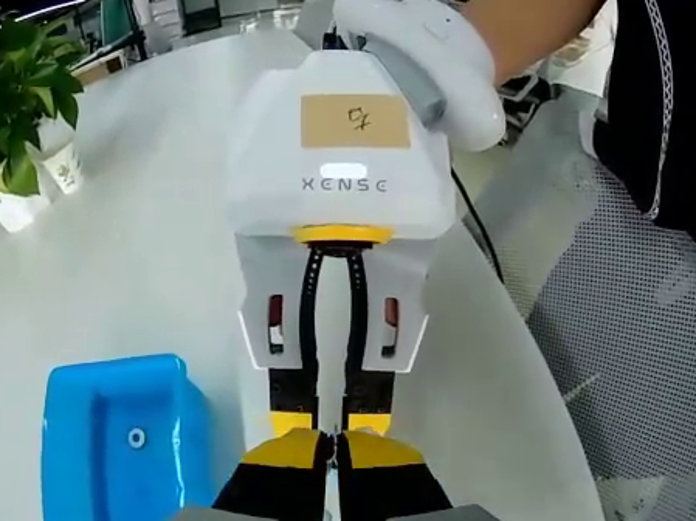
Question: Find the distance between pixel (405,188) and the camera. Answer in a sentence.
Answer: The camera is 0.076m from pixel (405,188).

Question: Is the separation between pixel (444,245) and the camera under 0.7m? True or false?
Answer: true

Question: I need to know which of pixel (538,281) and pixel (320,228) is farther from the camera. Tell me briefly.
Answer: Pixel (538,281), by depth.

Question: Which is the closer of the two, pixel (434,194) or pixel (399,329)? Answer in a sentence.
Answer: I'd say pixel (434,194).

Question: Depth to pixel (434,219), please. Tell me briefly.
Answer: 0.083m, roughly.

